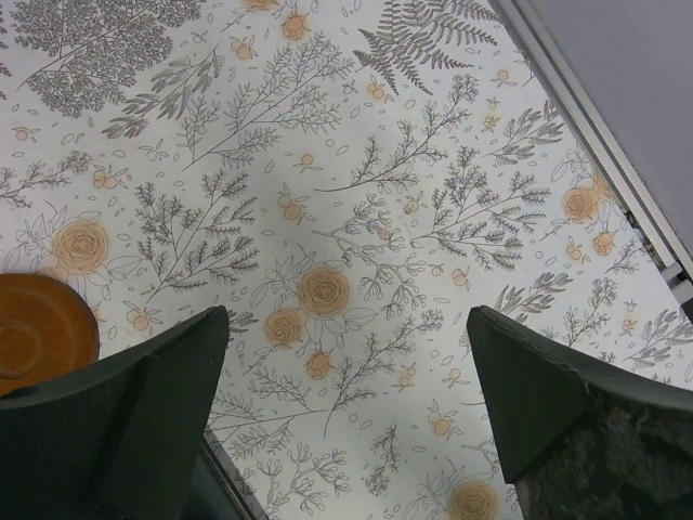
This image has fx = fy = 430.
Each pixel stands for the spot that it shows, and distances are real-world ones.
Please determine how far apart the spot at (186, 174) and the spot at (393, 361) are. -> 0.213 metres
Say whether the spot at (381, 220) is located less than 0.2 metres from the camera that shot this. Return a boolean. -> false
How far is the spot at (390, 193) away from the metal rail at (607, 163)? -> 0.202 metres
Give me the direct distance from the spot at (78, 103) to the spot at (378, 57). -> 0.233 metres
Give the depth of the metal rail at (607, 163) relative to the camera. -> 0.370 metres
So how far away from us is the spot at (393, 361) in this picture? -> 0.328 metres
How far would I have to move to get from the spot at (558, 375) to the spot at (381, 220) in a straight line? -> 0.253 metres
